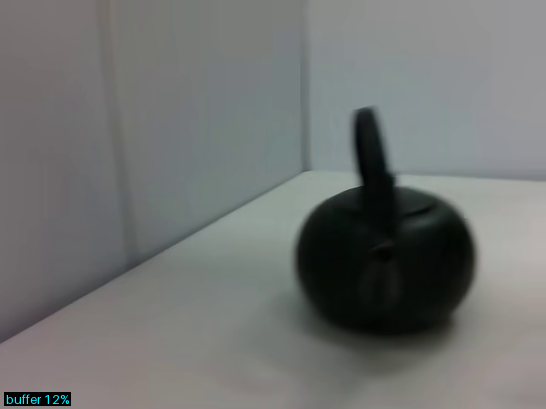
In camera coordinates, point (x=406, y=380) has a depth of 12.8 in.
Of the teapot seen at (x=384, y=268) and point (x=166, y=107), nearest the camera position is the teapot seen at (x=384, y=268).
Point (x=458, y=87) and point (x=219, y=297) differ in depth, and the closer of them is point (x=219, y=297).
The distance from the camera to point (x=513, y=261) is 18.7 in.
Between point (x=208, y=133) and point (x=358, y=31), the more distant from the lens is point (x=358, y=31).
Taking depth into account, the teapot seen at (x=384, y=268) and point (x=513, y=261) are 9.1 in apart.
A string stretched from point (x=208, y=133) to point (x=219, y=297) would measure 9.2 in.
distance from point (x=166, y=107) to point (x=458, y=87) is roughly 16.3 in
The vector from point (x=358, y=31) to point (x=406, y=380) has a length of 22.4 in.
